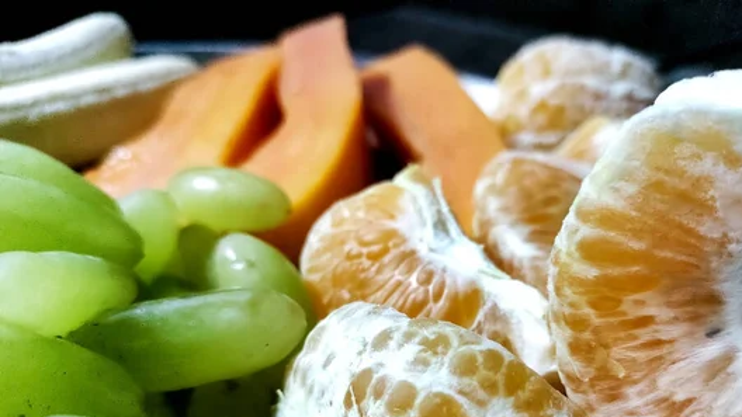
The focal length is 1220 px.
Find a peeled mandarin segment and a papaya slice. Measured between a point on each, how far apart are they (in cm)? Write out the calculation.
Peeled mandarin segment: pixel (689, 298), depth ≈ 12.8 cm
Papaya slice: pixel (315, 131), depth ≈ 21.0 cm
Gap in the image plane ≈ 5.5 cm
Depth gap = 21.0 - 12.8 = 8.2 cm
Straight-line distance = sqrt(gap in the image plane^2 + depth gap^2) = sqrt(5.5^2 + 8.2^2) = 9.9 cm
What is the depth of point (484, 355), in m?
0.128
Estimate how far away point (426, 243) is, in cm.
16.0
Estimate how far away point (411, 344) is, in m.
0.129
